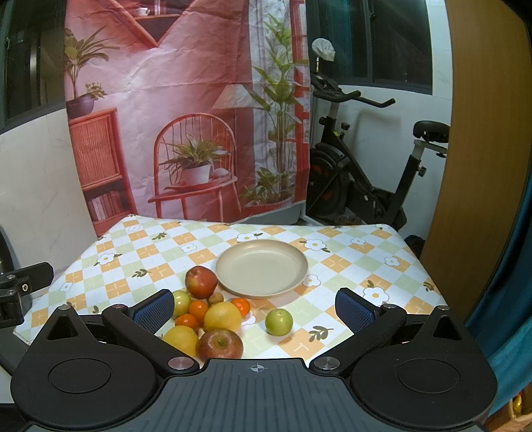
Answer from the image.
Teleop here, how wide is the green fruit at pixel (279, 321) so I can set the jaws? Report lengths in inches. Around 1.7in, I'd say.
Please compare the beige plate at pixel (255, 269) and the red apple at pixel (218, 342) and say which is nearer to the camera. The red apple is closest.
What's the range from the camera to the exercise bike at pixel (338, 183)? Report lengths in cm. I'd estimate 143.3cm.
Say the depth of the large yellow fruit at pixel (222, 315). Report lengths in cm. Looks like 36.8cm.
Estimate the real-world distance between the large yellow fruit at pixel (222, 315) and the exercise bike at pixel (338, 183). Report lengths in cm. The distance is about 127.7cm.
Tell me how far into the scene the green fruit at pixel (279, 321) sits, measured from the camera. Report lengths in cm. I'd say 36.6cm.
